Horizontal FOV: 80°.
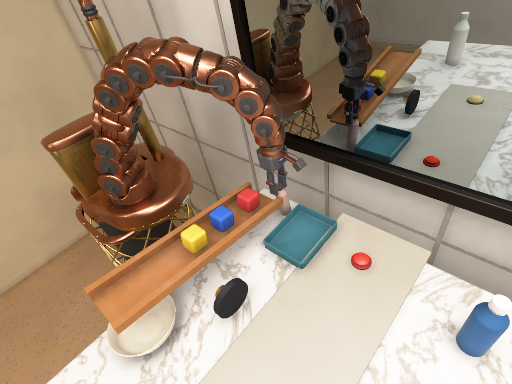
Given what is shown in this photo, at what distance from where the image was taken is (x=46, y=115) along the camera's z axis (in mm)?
1945

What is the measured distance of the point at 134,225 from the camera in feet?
3.50

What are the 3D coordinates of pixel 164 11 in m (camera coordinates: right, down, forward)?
(-0.354, -0.698, 1.182)

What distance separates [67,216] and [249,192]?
1.97m

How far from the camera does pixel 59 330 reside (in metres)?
1.84

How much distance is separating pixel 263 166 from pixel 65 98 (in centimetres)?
179.6

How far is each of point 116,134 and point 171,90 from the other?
2.332 ft

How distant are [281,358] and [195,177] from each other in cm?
145.8

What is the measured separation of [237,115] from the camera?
1.27 meters

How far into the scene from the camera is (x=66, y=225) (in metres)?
2.29

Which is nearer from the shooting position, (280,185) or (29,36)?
(280,185)

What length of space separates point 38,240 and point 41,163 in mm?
575

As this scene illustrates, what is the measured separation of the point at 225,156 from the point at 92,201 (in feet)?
2.13

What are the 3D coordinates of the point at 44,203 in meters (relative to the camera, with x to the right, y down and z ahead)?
(-1.470, 0.080, 2.123)

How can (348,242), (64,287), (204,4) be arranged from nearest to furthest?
(348,242) < (204,4) < (64,287)

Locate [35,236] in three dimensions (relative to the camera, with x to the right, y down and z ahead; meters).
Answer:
(-1.558, 0.314, 2.157)

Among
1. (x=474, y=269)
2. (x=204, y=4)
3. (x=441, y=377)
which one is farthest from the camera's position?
(x=204, y=4)

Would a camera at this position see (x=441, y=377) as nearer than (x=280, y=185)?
Yes

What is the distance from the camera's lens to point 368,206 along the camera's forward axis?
3.517 feet

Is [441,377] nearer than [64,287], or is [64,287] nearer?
[441,377]

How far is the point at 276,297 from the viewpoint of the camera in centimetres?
77.5

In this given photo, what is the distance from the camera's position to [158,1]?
1.17 m

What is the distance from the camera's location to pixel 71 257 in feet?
7.45
